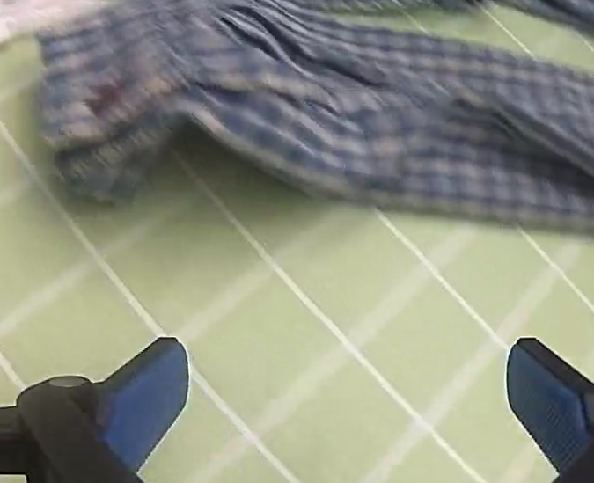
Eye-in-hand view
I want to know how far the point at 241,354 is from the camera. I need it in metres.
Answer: Approximately 0.219 metres.
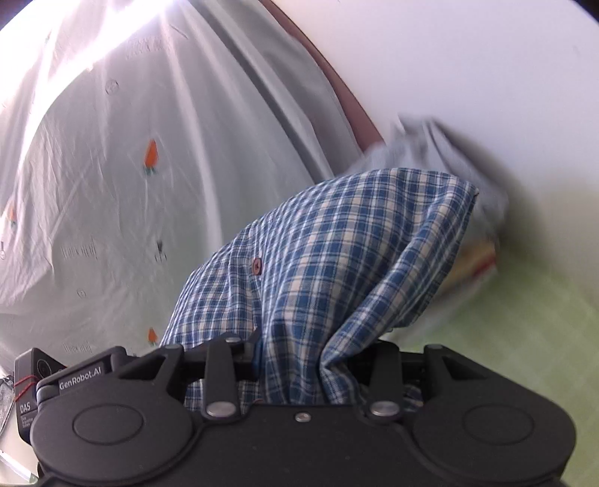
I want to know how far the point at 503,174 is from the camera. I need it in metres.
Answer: Approximately 0.275 metres.
